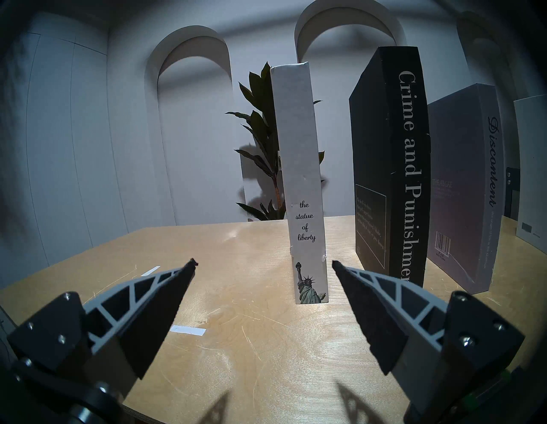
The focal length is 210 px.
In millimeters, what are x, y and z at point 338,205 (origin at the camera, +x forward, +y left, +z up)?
(1674, -574, 39)

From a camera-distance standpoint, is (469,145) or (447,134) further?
(447,134)

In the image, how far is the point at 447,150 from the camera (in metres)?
0.235

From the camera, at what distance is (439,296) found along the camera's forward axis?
0.704ft

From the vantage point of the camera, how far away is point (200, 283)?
325 millimetres

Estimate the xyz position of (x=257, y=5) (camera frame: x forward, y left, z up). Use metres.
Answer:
(1.300, 0.079, 1.541)

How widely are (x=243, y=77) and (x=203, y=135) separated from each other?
0.598 m

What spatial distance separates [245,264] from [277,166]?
103.4cm

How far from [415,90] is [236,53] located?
166.5cm

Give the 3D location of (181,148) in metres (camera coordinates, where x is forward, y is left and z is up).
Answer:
(1.826, 0.789, 0.559)

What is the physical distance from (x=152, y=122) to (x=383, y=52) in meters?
2.000

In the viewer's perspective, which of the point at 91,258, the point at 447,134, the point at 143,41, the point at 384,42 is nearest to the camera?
the point at 447,134

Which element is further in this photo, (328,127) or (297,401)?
(328,127)

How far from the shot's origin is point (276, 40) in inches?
52.67

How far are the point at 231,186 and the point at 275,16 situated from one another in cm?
134.7

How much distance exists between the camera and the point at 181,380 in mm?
154

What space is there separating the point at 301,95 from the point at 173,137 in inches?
75.88

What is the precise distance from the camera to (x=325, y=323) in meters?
0.210

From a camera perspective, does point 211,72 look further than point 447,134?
Yes

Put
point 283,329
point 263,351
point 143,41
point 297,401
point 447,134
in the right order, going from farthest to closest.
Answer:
1. point 143,41
2. point 447,134
3. point 283,329
4. point 263,351
5. point 297,401

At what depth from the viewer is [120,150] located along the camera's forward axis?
1.721 metres

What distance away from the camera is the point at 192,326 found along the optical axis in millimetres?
225

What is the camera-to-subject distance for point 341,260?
350mm
